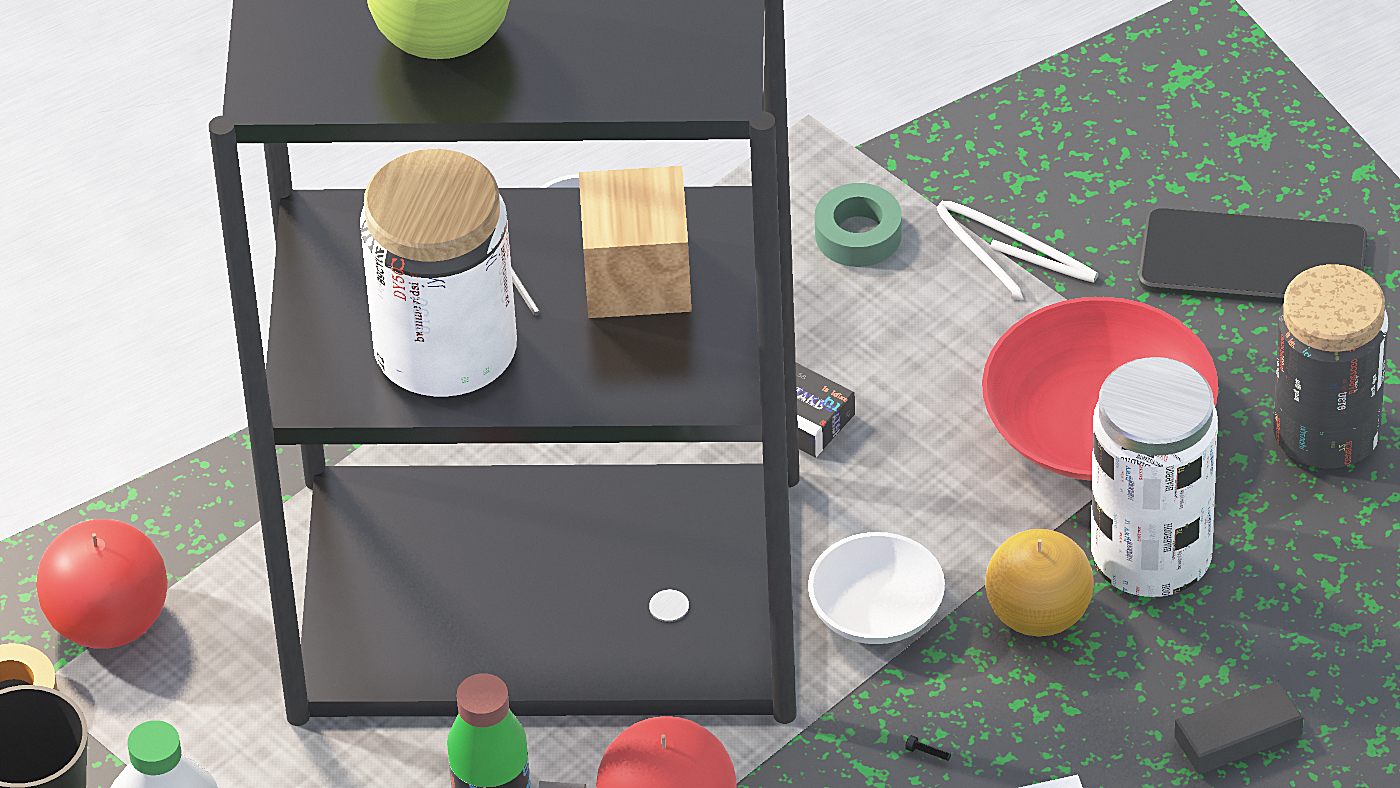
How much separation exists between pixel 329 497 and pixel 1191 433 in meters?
0.554

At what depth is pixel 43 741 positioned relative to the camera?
3932 mm

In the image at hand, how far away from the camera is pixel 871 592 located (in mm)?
4047

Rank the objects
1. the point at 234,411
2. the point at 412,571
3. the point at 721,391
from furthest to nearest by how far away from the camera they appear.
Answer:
the point at 234,411 → the point at 412,571 → the point at 721,391

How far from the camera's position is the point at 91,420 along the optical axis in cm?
526.9

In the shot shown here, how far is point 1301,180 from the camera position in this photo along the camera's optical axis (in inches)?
167.98

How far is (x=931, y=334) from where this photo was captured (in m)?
4.189

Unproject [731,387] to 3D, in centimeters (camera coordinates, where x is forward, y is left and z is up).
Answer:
(380.5, -1.8, 0.4)

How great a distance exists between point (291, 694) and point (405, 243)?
386mm

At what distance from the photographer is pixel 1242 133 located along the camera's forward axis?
4.296 metres

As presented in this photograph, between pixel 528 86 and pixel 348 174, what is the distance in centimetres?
183.4

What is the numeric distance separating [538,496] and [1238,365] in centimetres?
45.7

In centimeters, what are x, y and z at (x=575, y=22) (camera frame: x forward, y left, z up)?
(364.4, 6.9, 20.7)

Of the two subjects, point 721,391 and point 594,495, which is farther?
point 594,495

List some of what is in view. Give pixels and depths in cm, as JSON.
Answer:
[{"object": "bottle", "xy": [487, 738], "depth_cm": 383.0}]

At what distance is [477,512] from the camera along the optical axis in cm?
408.5

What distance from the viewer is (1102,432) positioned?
3957 millimetres

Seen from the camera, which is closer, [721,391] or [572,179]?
[721,391]
